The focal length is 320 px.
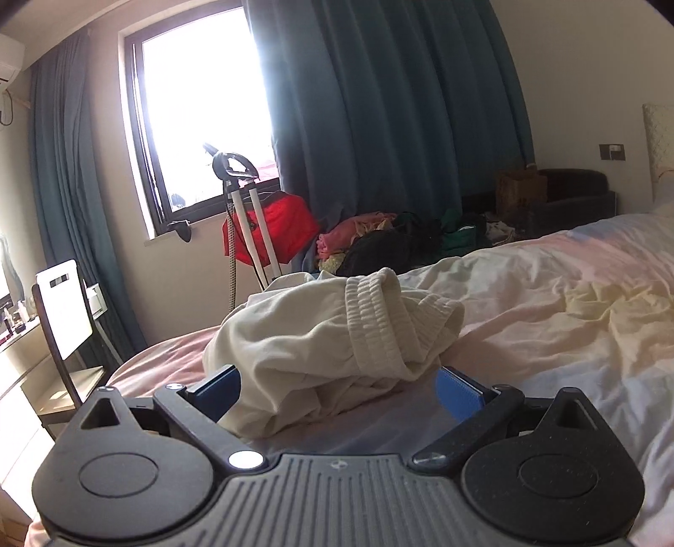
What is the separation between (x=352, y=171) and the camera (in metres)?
1.539

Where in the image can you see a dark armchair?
(577, 189)

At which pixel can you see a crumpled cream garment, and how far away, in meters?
(333, 337), 0.298 meters

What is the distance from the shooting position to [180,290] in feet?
5.461

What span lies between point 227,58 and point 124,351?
190.7 centimetres

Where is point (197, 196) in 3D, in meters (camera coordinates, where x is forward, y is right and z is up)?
(1.670, -0.859, 0.585)

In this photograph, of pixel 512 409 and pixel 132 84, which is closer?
pixel 512 409

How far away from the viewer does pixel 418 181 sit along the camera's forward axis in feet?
5.376

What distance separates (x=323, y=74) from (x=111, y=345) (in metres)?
1.907

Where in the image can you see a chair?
(63, 316)

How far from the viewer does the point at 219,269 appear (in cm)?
166.4

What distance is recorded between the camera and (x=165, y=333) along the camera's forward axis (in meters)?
1.716

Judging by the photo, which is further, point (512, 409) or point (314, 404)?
point (314, 404)

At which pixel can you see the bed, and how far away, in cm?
(548, 303), 44.2 cm

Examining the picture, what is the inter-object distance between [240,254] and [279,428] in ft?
3.648

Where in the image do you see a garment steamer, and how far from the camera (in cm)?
[244, 222], 107.0 cm

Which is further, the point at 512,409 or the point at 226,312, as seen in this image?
the point at 226,312

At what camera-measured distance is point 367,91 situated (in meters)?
1.437

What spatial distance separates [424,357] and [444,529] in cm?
30.9

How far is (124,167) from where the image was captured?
4.637 ft

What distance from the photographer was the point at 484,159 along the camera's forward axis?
1.664 meters

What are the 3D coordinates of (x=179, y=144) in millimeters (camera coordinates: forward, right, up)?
(1553, -977, 905)
